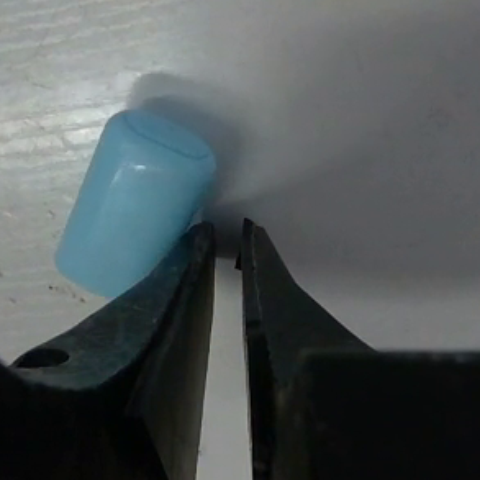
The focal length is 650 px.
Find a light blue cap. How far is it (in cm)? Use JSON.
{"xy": [136, 202], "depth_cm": 12.9}
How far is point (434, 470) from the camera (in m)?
0.031
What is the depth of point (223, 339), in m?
0.164
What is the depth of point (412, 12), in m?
0.126
